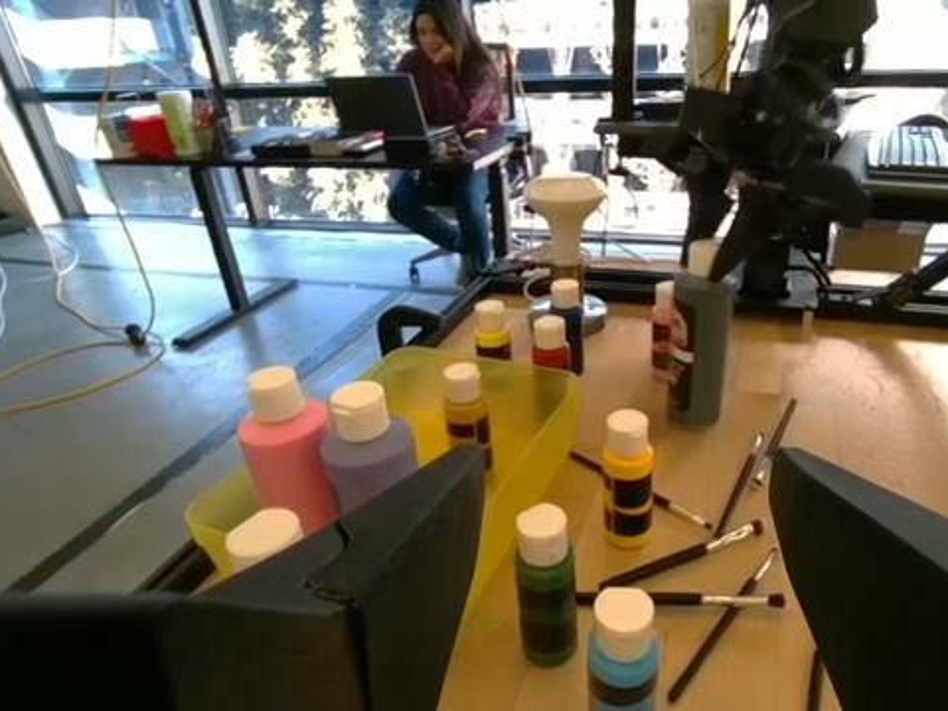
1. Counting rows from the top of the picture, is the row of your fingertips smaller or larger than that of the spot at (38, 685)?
The row number is smaller for the fingertips.
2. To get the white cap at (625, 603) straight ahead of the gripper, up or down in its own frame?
Go down.
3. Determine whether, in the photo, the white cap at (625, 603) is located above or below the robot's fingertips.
In the photo, the white cap at (625, 603) is below the robot's fingertips.
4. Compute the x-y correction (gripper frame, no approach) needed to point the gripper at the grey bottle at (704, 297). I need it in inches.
It's 3.8 inches right and 2.7 inches down.
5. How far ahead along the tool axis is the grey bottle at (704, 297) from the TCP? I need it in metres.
It's 0.398 metres.
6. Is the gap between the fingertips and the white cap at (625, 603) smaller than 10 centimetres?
no
